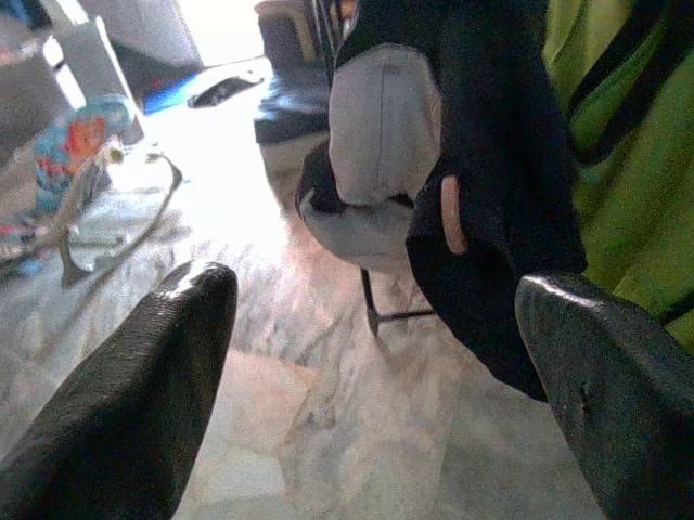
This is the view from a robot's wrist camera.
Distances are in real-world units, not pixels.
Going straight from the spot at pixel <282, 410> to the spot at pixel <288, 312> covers 25.2 centimetres.
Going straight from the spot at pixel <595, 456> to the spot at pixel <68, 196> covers 143.3 centimetres.
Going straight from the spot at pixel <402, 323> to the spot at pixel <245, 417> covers 38.4 centimetres.
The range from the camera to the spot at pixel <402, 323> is 97.7 centimetres.
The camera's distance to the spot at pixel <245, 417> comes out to 87.4 centimetres.
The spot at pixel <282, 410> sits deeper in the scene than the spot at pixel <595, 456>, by 80.0 centimetres.
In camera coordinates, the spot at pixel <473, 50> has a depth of 25.8 centimetres.
